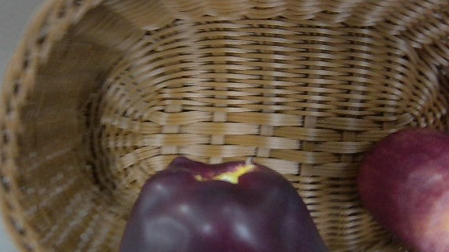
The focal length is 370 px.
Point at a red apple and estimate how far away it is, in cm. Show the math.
Pixel: (403, 174)
Edge pixels: (403, 130), (403, 241)
Span in pixels = 241 - 130 = 111 px
True span ~ 7.2 cm
Distance = focal length * true span / span in pixels = 370 * 7.2 / 111 = 24.0 cm
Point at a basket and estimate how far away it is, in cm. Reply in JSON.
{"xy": [283, 58], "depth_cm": 25.6}
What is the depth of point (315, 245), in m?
0.14
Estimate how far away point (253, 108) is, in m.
0.26
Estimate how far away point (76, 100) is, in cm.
23.7
